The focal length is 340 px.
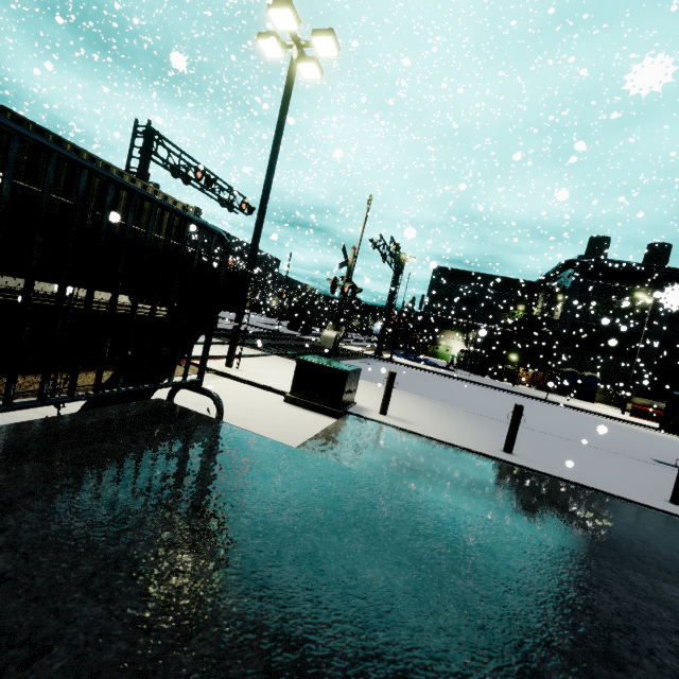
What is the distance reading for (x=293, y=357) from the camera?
1686 cm

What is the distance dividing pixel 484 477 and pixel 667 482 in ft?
21.2

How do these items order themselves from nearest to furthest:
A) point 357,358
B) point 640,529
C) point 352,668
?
point 352,668, point 640,529, point 357,358

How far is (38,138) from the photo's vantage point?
3.20ft

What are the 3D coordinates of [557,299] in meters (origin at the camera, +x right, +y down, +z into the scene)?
(26.23, -4.79, 40.84)

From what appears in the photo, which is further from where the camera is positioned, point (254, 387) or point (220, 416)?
point (254, 387)

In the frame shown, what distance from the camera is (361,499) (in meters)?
1.33

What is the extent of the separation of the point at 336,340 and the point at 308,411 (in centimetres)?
544

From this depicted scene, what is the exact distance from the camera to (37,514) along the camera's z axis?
34.4 inches

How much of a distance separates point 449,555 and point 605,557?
16.1 ft

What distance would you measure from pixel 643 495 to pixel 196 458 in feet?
30.9

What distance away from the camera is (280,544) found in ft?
3.18

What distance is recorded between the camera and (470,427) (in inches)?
388

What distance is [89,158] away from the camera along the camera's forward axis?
20.5ft

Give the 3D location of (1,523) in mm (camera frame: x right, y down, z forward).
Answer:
(-814, 443, 818)

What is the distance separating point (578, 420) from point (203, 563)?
23522mm

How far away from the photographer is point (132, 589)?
28.5 inches

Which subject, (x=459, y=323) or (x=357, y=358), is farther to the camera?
(x=459, y=323)

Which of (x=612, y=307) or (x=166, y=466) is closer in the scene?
(x=166, y=466)

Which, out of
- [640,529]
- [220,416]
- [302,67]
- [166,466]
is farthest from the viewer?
[302,67]

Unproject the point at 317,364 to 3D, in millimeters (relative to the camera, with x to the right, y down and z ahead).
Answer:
(-532, 609, 8297)

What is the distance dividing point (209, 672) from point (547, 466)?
29.2 ft

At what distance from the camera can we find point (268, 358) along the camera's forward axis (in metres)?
14.1
